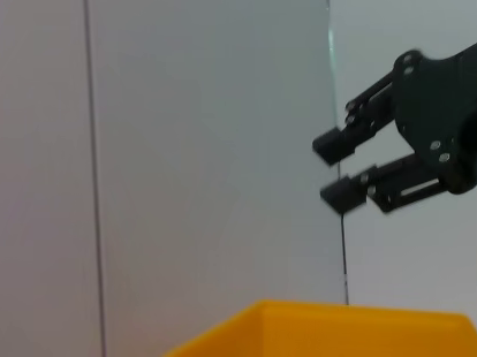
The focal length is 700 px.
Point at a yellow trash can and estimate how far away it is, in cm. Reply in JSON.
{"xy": [273, 328], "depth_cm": 59.5}
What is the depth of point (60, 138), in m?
0.516
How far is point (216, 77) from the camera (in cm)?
68.5
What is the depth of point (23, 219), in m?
0.485
